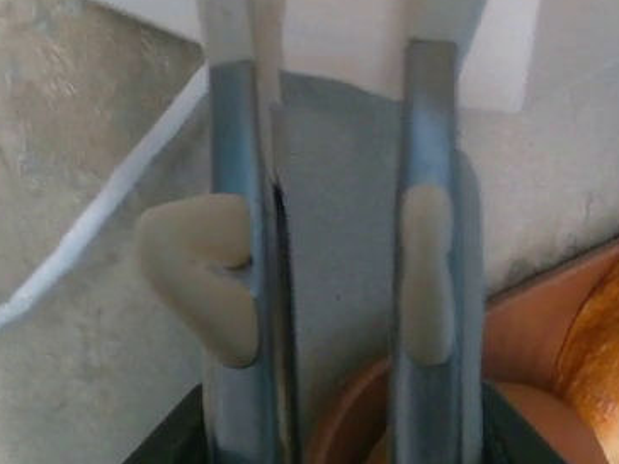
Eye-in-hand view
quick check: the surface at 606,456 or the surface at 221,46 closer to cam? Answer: the surface at 221,46
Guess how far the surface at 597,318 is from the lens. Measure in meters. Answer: 0.246 metres
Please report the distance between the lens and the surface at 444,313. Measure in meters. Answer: 0.081 metres
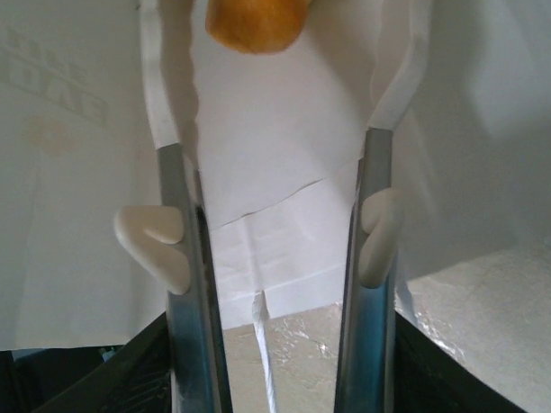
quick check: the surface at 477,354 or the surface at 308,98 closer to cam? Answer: the surface at 477,354
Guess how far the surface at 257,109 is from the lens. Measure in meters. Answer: 0.220 metres
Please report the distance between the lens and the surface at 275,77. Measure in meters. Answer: 0.212 metres
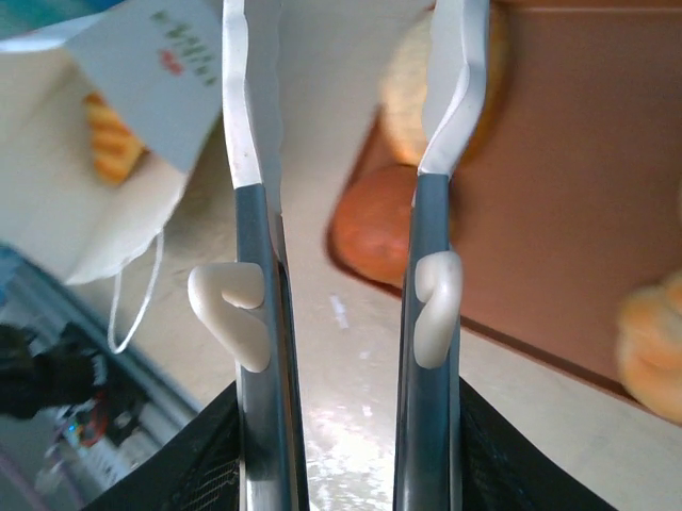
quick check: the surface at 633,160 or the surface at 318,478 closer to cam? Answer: the surface at 633,160
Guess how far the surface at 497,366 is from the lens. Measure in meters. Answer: 0.294 metres
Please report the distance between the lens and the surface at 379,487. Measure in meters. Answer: 0.315 metres
